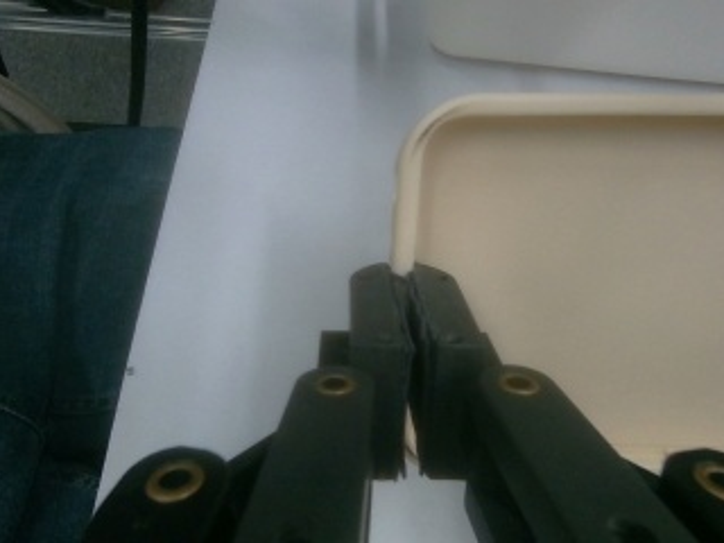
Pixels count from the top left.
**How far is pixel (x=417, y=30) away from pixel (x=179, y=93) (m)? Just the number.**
0.924

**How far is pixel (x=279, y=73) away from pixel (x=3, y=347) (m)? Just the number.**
0.186

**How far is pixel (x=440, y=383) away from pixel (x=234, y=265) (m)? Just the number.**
0.144

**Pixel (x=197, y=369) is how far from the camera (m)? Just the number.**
0.176

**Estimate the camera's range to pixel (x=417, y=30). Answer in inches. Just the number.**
11.1

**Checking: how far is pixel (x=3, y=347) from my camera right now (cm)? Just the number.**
21.9

